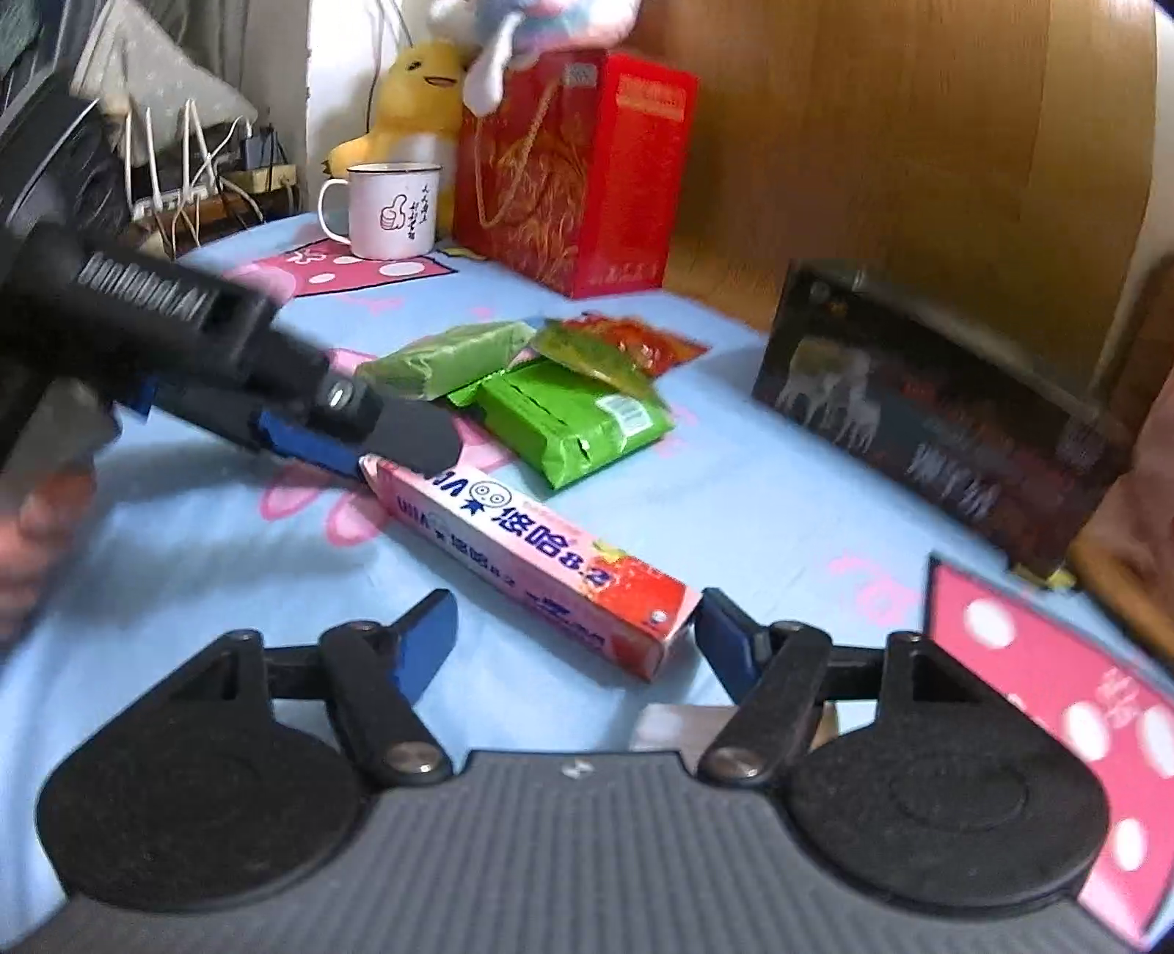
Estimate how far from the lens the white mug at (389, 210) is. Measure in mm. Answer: Somewhere near 436 mm.
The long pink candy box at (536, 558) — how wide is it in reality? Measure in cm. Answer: Something like 3.1 cm.
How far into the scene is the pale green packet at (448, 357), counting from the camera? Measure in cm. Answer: I'd estimate 23.7 cm.
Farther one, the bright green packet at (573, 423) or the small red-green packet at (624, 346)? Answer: The small red-green packet lies farther out.
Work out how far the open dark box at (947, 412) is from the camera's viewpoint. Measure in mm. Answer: 226 mm or so.
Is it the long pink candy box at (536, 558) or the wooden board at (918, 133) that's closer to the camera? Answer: I'd say the long pink candy box.
